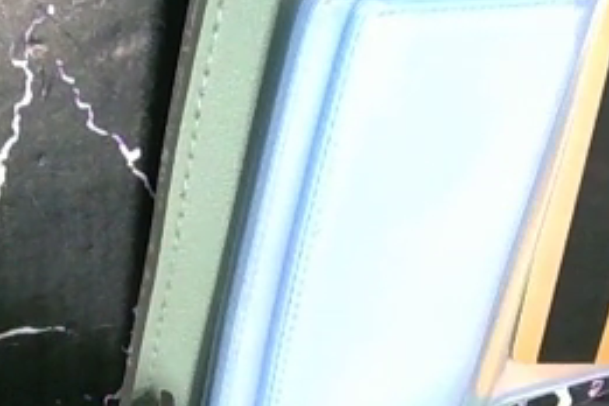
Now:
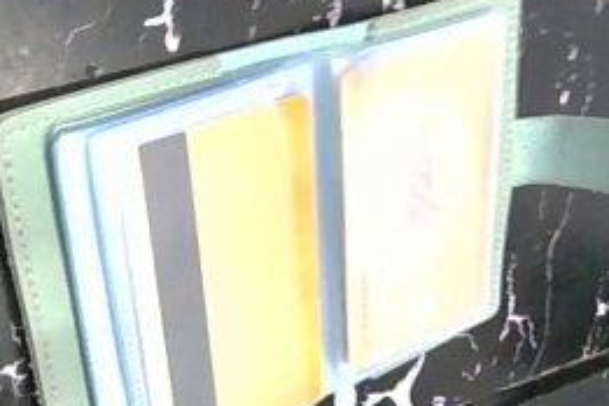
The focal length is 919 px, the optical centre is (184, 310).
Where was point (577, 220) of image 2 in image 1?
out of view
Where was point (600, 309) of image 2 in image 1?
out of view
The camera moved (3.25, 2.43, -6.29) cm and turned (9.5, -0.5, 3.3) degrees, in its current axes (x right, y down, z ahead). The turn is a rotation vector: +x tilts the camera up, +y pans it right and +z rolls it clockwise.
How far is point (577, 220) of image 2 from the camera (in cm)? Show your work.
Same point in image 1: out of view, so can't triangulate
Depth ≈ 31.6 cm
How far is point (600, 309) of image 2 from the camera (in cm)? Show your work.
Same point in image 1: out of view, so can't triangulate
Depth ≈ 34.7 cm
